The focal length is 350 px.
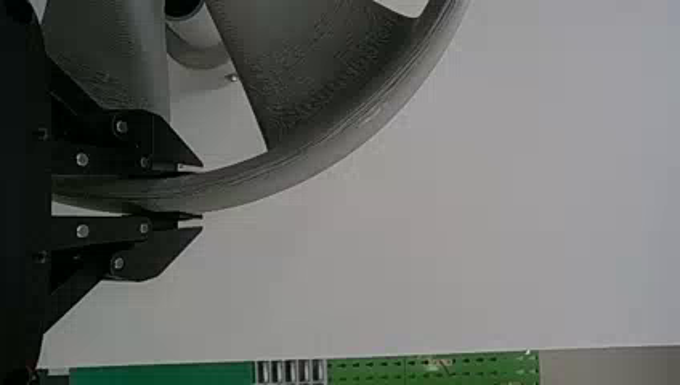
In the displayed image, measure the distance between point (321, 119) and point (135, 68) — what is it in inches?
3.45

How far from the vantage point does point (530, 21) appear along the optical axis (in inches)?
13.32

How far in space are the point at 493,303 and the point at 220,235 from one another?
0.274 metres

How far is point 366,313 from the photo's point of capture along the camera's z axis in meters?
0.337

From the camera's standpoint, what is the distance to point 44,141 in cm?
7.9

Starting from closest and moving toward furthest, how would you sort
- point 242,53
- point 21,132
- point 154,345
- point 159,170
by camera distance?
point 21,132, point 159,170, point 242,53, point 154,345

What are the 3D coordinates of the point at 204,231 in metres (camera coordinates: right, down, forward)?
(-0.132, 0.035, 0.333)

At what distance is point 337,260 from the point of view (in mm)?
336

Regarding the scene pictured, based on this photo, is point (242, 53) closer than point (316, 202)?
Yes

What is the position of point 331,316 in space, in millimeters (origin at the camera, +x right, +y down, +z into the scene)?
(-10, 118, 336)

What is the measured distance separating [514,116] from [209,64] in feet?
0.918

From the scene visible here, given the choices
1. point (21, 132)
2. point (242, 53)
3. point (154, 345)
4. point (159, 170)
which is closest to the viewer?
point (21, 132)

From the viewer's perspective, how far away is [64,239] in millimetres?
88

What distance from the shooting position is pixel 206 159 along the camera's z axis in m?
0.331

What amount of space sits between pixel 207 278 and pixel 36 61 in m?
0.284

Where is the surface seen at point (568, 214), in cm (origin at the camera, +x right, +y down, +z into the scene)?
(22.4, 1.8, 33.9)

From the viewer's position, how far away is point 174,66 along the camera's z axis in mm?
328

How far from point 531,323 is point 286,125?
326mm

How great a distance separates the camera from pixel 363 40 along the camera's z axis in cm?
14.7

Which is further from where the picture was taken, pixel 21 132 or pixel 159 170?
pixel 159 170

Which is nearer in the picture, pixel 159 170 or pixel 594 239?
pixel 159 170

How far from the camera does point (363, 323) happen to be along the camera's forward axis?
33.7 centimetres

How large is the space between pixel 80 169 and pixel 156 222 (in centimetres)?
3.5
